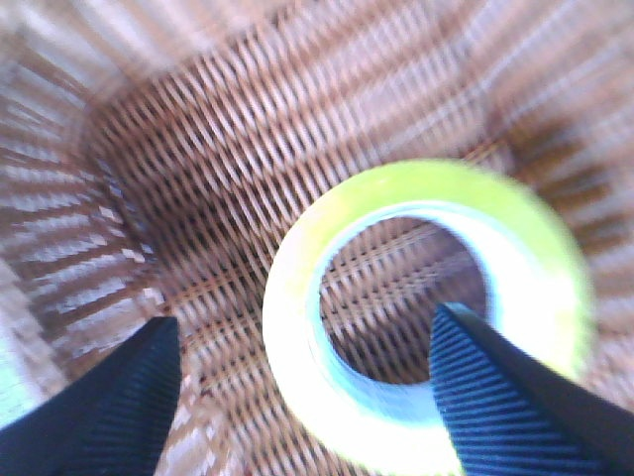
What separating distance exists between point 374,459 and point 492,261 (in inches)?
3.75

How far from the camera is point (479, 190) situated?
0.181 meters

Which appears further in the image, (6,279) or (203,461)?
(203,461)

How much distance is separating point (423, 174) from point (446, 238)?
0.179ft

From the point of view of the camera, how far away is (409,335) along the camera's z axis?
227 millimetres

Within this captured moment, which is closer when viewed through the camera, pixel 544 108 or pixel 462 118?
pixel 544 108

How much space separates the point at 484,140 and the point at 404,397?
0.120m

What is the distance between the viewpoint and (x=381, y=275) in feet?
0.746

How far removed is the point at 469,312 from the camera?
10.8cm

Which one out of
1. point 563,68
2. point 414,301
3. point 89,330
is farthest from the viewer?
point 414,301

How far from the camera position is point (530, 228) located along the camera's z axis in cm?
18.1

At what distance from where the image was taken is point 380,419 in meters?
0.183

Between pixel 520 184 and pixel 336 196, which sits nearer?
pixel 336 196

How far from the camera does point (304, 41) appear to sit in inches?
8.93

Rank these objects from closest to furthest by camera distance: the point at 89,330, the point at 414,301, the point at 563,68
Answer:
1. the point at 563,68
2. the point at 89,330
3. the point at 414,301

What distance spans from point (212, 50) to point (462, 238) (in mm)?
145

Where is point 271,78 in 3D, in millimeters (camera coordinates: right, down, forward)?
(-21, -64, 229)

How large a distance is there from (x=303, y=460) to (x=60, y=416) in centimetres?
18.3

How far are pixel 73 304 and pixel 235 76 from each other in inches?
4.84

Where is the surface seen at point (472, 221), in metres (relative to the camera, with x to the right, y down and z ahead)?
(0.059, 0.002, 0.187)

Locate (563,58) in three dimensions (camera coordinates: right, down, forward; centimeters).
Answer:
(8.8, -5.7, 17.6)

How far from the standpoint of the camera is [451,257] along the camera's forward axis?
0.225 meters

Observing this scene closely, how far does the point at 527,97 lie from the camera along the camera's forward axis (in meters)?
0.195
